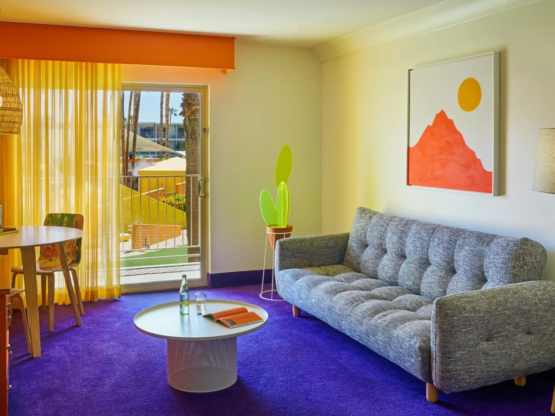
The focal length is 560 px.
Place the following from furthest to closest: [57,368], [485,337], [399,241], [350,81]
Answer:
[350,81] > [399,241] > [57,368] > [485,337]

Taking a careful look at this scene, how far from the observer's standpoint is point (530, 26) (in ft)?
11.3

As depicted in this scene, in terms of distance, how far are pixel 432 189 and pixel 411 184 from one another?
0.84 ft

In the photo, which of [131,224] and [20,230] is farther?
[131,224]

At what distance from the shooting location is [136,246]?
574 cm

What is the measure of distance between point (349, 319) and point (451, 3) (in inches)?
88.9

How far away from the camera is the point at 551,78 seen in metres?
3.31

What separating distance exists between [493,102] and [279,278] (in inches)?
85.4

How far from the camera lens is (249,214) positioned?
5794mm

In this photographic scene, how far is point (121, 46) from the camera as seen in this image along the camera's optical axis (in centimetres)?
494

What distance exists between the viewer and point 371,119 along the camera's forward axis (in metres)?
5.12

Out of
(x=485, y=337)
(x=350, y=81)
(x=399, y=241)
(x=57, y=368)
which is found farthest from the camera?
(x=350, y=81)

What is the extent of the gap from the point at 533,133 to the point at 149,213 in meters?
3.73

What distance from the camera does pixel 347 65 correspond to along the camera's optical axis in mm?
5463

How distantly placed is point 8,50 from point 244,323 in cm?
312

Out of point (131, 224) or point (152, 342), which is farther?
point (131, 224)

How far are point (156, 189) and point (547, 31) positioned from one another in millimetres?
3771

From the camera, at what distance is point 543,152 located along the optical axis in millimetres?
2818

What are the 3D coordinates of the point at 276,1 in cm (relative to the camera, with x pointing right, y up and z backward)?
(0, 146, -397)

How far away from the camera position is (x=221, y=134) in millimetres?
5615

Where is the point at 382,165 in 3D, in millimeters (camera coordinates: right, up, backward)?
(941, 382, -4989)

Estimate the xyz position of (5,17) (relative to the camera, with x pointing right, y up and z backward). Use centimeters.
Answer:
(-216, 151, -444)
